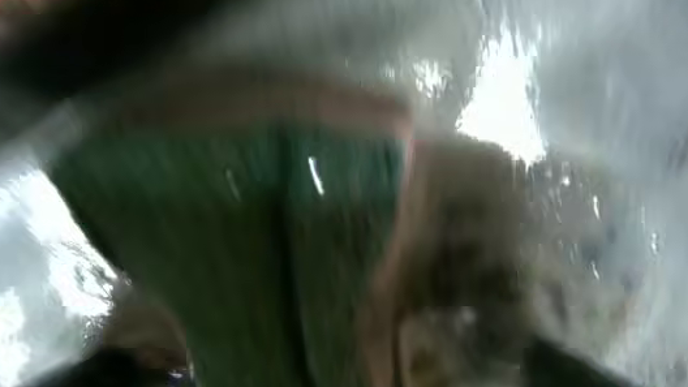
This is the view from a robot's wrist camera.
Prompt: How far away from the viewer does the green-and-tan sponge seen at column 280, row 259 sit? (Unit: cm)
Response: 8.3 centimetres from the camera.

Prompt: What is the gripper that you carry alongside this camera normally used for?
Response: Grasping and holding objects

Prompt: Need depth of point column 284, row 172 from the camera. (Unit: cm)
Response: Roughly 8.0 centimetres from the viewpoint.

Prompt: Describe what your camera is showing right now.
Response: The view is very blurry. A large green shape with a dark line down it and a pinkish-brown border fills the left and middle, with mottled brown and tan patches to its right. Around them is a shiny grey surface with bright white glare.

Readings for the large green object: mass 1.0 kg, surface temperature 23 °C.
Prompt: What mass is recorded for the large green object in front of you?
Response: The recorded mass of the large green object is 1.0 kg.

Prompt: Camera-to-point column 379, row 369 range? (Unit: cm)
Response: Maybe 9.1 centimetres.

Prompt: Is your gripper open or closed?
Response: Unclear in this blurry view

